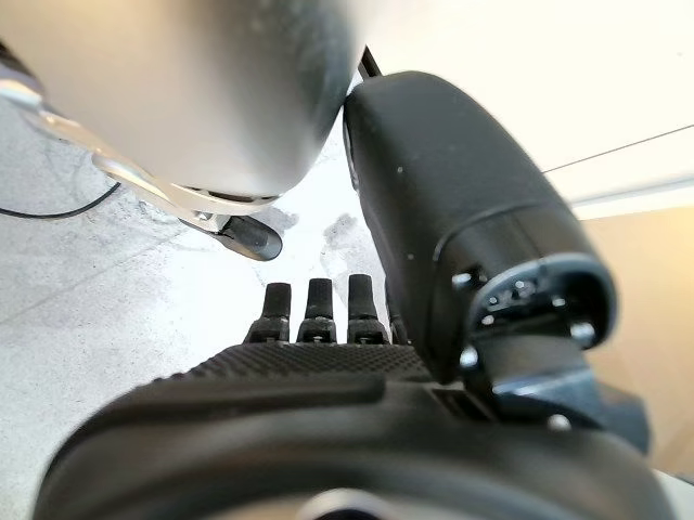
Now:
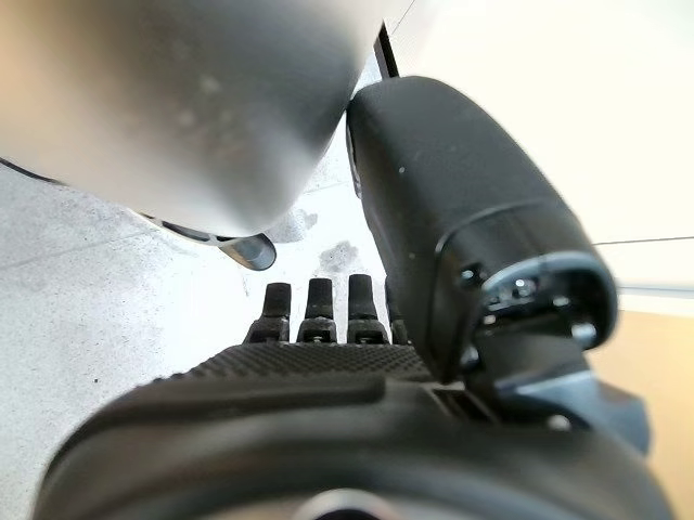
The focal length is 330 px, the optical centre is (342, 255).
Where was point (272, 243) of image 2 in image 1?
[277, 233]
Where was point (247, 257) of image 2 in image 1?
[254, 249]
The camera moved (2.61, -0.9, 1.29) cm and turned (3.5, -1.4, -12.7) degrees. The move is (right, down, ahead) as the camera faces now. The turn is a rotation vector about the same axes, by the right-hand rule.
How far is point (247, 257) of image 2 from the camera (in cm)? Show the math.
Same point in image 1: (254, 249)
Lens distortion: small
Corrected for the turn = (254, 249) rotated by (-3.5, 1.4, 12.7) degrees = (264, 251)
Shift in x = 264 - 247 = 17 px
Pixels from centre = 264 - 342 = -78 px
Depth = (focal length * move right - pixels from centre * move ahead) / shift = (330 * 2.61 - (-78) * 1.29) / 17 = (861.3 - (-100.62)) / 17 = 961.92 / 17 = 56.6 cm
